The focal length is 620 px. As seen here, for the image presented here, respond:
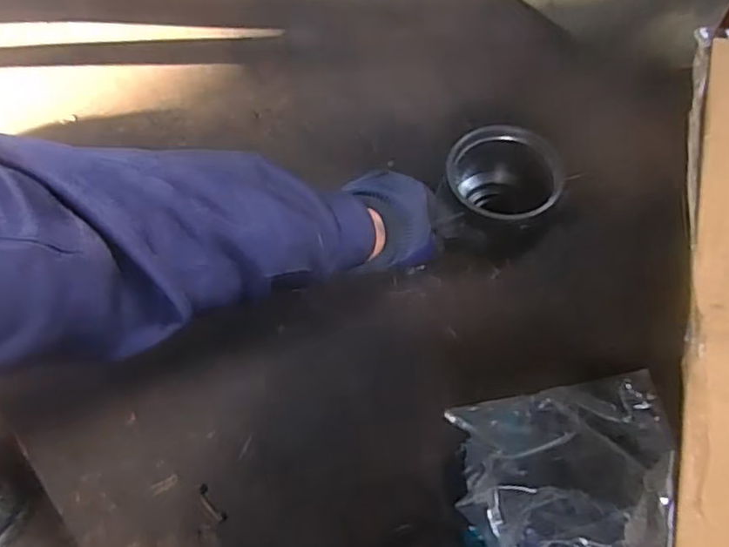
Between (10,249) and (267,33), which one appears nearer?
(10,249)

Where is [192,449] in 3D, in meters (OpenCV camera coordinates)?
(-0.160, 0.165, 0.592)

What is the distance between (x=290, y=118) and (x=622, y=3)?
649 millimetres

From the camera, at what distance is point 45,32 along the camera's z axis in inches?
35.65

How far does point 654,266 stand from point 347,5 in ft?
1.878

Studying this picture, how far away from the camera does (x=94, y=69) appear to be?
851 millimetres

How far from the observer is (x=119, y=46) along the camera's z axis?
2.934 feet

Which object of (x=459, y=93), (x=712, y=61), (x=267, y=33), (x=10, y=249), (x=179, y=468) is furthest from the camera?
(x=267, y=33)

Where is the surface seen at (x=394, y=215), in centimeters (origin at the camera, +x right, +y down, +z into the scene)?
(2.5, -4.8, 51.6)

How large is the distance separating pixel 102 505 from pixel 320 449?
0.201 metres

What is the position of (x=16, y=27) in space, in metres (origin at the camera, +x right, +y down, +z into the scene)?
(-0.489, -0.346, 0.906)

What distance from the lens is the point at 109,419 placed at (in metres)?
0.613

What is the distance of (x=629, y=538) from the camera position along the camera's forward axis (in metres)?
0.278

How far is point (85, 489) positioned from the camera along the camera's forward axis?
0.581 meters

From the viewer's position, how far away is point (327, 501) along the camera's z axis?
0.560m

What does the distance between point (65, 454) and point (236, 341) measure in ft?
0.603

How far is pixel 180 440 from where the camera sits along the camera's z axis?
59.8 centimetres

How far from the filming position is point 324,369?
0.632m

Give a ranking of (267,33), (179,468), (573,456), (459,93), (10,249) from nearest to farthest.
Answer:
(10,249) → (573,456) → (179,468) → (459,93) → (267,33)

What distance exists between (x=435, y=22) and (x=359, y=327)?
18.38 inches

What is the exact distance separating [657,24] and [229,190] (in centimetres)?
95.0

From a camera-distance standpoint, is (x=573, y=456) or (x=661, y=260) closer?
(x=573, y=456)

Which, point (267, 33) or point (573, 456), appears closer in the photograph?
point (573, 456)
